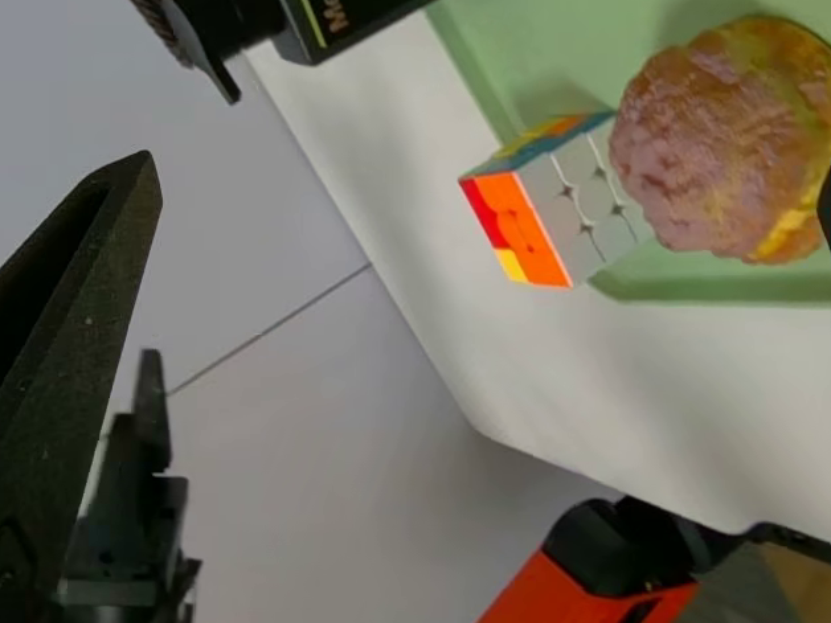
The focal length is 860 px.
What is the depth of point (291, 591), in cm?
81.1
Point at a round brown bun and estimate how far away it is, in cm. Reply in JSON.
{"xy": [739, 123], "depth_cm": 23.7}
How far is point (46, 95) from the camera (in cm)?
76.4
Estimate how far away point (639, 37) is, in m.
0.321
